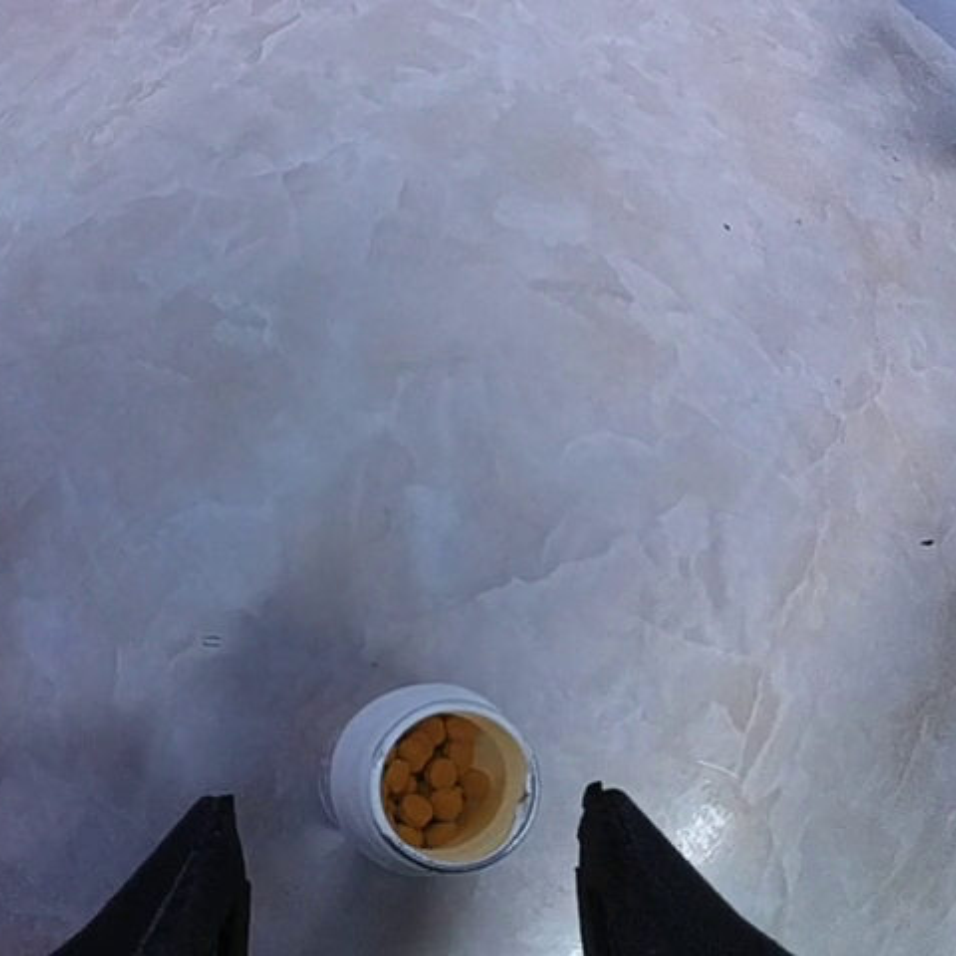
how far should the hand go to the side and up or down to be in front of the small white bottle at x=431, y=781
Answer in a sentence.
Jog 2 millimetres right and 15 millimetres up.
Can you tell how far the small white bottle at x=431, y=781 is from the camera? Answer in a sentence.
It's 85 millimetres away.
